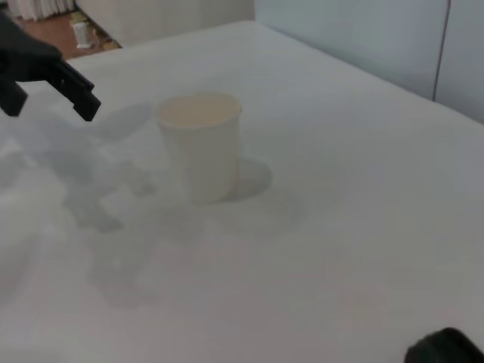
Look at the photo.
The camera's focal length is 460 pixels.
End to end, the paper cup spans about 96 mm.
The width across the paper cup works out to 58 mm.
